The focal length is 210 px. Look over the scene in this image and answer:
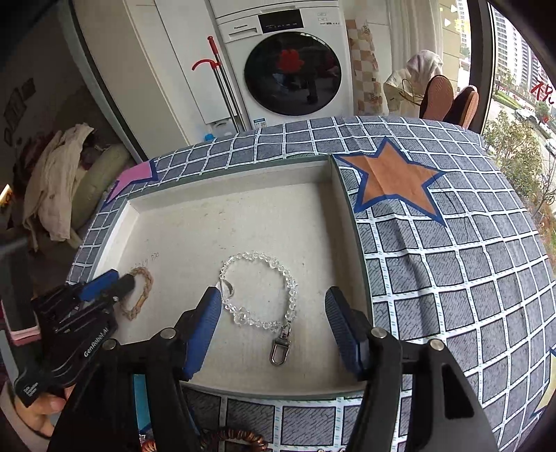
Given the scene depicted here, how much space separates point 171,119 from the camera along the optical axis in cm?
78.1

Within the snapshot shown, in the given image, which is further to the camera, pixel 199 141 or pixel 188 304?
pixel 199 141

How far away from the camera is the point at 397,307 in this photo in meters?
0.140

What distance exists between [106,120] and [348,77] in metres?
1.302

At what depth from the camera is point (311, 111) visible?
1.018 meters

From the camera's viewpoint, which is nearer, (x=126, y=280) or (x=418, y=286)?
(x=418, y=286)

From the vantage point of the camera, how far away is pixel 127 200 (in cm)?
26.4

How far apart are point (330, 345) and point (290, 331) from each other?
0.032m

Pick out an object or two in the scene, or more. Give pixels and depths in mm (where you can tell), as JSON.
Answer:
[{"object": "clear crystal bracelet", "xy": [259, 290]}, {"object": "white tray", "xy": [166, 226], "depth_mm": 247}, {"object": "tablecloth", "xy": [451, 261], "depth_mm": 145}]

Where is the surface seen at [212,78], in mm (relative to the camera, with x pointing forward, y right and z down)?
(875, -316, -849)

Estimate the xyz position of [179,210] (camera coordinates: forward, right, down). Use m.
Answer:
(0.258, -0.120, -0.035)

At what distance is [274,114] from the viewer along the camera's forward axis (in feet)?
3.445

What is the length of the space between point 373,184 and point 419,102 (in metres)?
0.692

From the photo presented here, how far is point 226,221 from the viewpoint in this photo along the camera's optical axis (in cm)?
22.7

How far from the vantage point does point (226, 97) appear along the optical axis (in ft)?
2.631

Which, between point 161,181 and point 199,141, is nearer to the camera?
point 161,181

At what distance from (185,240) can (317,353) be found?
6.94 inches

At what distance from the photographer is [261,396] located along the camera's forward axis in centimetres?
10.1
